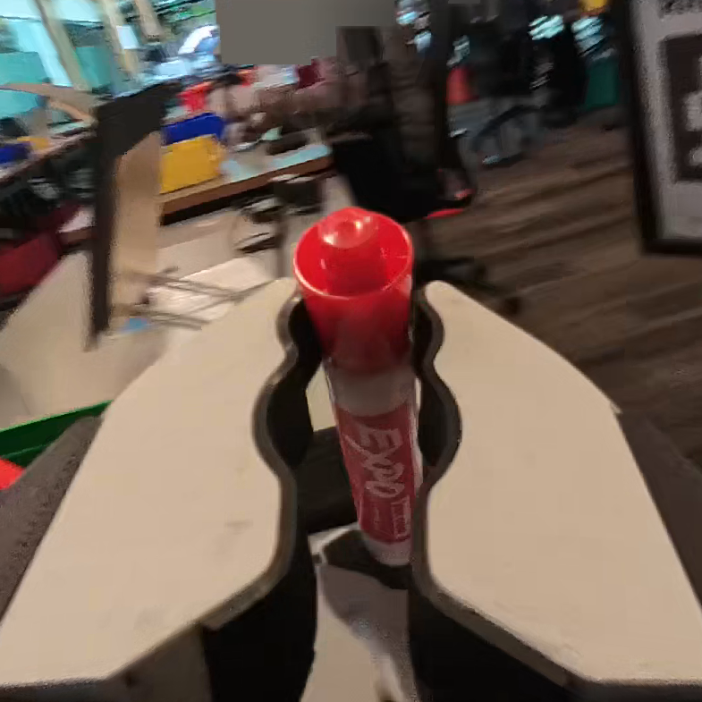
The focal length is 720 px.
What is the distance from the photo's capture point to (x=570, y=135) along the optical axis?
4.517 meters

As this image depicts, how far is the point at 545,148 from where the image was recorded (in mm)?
4330

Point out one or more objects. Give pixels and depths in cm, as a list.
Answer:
- grey table [32,372]: 119.2 cm
- red marker [361,372]: 12.6 cm

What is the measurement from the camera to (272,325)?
112mm

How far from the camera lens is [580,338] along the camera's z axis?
7.102 feet
